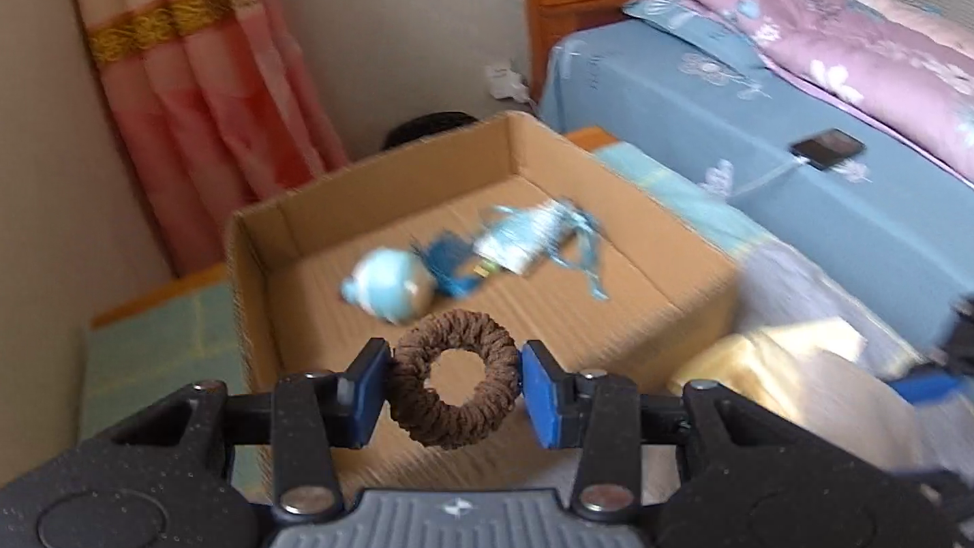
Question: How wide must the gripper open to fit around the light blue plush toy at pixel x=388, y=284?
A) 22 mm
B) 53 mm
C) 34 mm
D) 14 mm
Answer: B) 53 mm

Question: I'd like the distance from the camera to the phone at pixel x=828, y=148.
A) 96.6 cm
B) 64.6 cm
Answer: B) 64.6 cm

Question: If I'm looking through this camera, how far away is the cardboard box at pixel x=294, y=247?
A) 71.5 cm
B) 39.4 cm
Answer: B) 39.4 cm

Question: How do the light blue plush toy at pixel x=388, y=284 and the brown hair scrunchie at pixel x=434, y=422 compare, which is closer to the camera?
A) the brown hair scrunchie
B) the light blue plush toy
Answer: A) the brown hair scrunchie

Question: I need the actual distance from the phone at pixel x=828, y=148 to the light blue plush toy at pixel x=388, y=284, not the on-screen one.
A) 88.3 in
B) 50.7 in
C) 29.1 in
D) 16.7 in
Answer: C) 29.1 in

